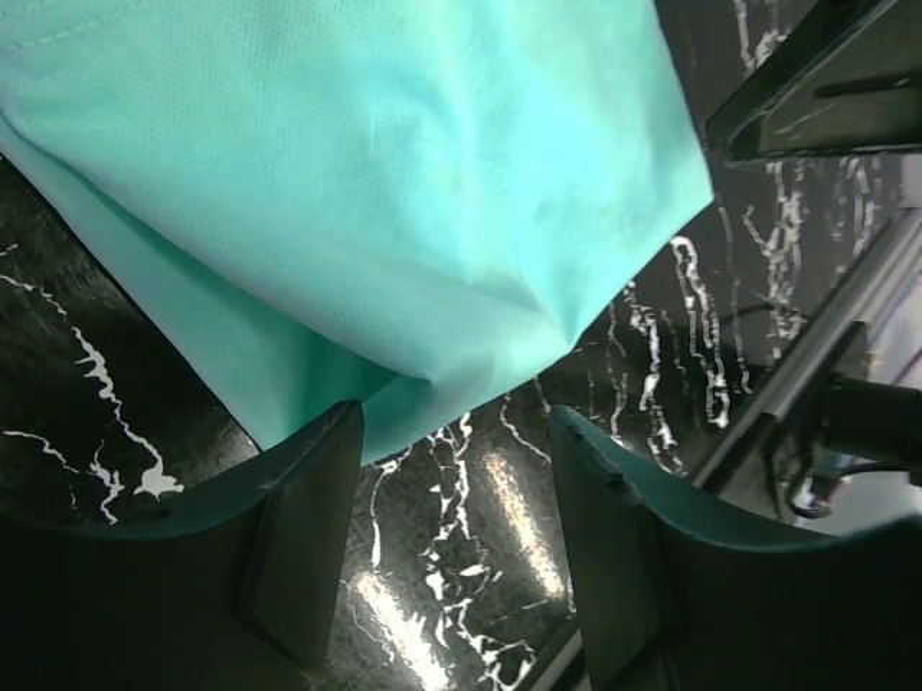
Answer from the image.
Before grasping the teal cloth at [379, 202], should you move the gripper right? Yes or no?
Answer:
no
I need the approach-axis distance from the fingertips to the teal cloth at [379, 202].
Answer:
~2.7 in
